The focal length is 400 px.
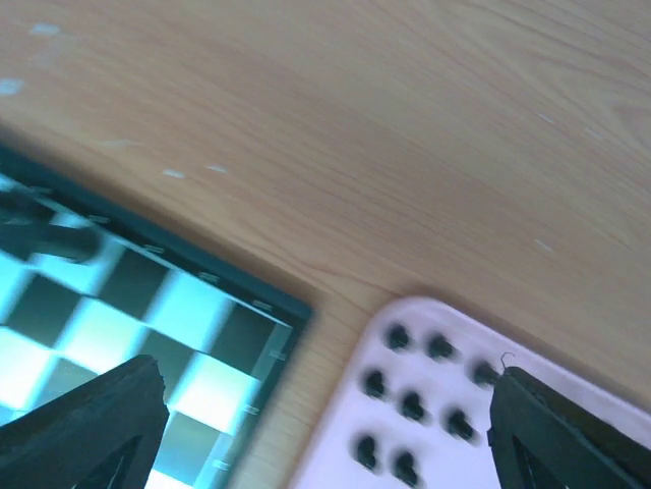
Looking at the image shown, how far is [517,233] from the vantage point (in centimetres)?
25.3

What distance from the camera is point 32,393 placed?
19.3 cm

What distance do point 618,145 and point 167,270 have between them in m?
0.30

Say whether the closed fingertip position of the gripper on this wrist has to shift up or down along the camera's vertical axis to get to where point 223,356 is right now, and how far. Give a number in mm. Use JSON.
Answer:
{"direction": "down", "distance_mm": 25}

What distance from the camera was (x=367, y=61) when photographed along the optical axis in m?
0.25

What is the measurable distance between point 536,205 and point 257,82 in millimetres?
192

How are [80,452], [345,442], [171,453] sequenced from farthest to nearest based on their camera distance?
[345,442] > [171,453] > [80,452]

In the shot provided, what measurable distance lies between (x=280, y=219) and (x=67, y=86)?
139 mm

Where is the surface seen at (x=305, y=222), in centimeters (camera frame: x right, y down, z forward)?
(-1.2, -1.2, 23.5)

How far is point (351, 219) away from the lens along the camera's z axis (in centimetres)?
23.9

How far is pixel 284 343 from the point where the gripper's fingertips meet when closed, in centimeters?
12.1

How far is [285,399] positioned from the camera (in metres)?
0.23

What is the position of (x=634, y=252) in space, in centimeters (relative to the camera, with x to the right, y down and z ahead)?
(20.7, 0.6, 26.5)

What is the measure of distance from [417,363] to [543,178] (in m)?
0.14

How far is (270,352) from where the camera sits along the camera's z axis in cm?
21.2

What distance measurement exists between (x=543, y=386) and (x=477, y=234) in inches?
7.10

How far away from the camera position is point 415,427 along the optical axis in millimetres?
234

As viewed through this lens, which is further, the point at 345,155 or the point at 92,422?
the point at 345,155

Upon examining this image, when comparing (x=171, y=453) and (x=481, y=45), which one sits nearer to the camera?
(x=171, y=453)

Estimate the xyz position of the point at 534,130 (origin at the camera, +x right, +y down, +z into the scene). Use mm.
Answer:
(137, -74, 259)

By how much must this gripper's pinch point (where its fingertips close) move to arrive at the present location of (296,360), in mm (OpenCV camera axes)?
(-18, 33, 134)

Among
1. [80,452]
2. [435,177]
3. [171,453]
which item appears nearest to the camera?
[80,452]

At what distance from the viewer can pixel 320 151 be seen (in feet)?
0.78

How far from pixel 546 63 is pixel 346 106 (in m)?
0.14

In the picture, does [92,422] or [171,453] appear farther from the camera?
[171,453]

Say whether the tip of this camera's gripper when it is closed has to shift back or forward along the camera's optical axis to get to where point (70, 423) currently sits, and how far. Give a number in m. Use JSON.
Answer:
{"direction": "back", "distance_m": 0.030}

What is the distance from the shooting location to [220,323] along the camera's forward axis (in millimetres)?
208
